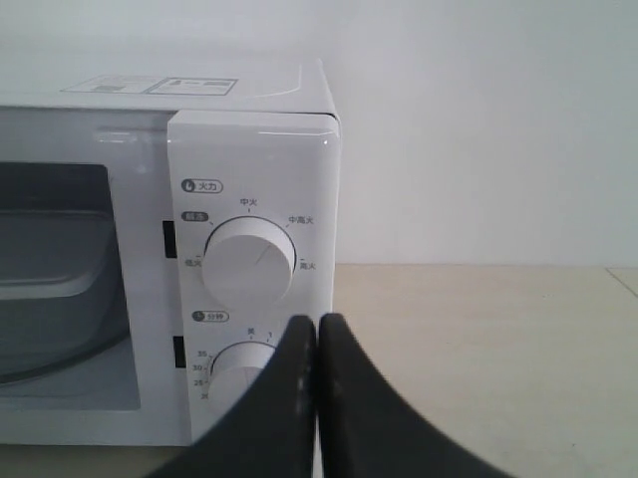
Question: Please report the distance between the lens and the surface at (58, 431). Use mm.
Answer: about 341 millimetres

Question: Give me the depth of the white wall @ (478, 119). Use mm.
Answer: about 557 millimetres

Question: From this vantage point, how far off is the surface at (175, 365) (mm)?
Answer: about 314 millimetres

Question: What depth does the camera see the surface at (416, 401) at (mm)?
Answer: about 419 millimetres

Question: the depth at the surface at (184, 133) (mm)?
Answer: about 222 millimetres

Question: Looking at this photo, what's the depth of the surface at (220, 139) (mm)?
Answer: about 224 millimetres

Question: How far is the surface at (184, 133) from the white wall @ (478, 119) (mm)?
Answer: about 420 millimetres

